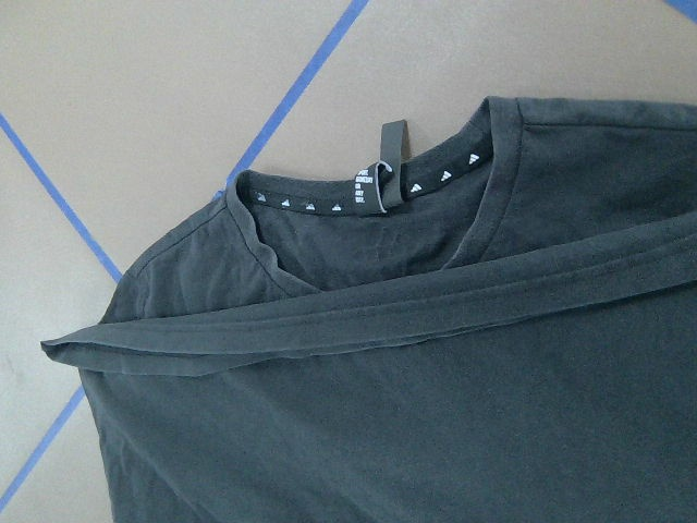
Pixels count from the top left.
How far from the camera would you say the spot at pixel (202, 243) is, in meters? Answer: 0.388 meters
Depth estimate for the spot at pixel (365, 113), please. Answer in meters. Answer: 0.330 meters
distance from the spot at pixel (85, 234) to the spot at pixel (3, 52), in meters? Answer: 0.213 meters
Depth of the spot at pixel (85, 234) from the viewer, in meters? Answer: 0.446 meters
